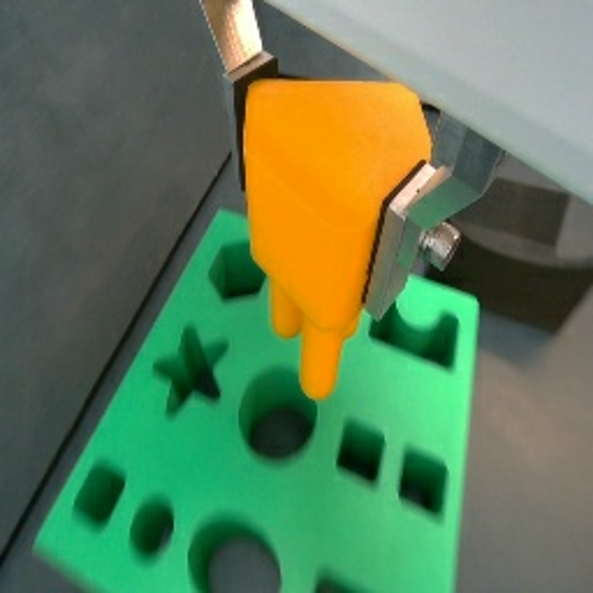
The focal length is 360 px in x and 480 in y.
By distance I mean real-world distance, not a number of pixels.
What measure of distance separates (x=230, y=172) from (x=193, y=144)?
52mm

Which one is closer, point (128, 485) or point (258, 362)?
point (128, 485)

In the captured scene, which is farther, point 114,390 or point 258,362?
point 114,390

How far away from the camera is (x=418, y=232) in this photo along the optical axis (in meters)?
0.107

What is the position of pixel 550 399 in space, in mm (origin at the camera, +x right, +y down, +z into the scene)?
(210, 61, 289)

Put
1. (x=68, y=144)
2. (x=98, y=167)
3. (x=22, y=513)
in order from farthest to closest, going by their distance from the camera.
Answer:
(x=98, y=167) → (x=68, y=144) → (x=22, y=513)

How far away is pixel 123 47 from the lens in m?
0.336

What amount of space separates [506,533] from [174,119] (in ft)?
1.320

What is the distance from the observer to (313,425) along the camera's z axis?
0.900ft

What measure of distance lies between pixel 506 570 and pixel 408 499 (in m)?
0.068

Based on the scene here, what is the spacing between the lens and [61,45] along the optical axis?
29.0cm

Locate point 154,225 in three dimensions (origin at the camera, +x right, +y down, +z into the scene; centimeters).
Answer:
(-13.5, -5.5, 36.0)

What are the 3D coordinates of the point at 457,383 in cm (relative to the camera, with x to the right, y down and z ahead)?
(11.4, 4.3, 24.6)

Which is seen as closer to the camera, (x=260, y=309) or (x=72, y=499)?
(x=72, y=499)

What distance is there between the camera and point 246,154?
136 millimetres

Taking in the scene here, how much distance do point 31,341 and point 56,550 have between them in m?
0.122

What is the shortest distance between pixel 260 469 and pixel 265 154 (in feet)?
0.503

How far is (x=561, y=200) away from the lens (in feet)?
1.127

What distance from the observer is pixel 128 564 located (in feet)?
0.667

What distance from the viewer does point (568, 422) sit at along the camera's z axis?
0.918 feet

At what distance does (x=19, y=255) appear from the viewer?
10.52 inches

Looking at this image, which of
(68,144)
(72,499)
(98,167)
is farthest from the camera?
(98,167)

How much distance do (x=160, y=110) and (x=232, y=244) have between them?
0.147 metres
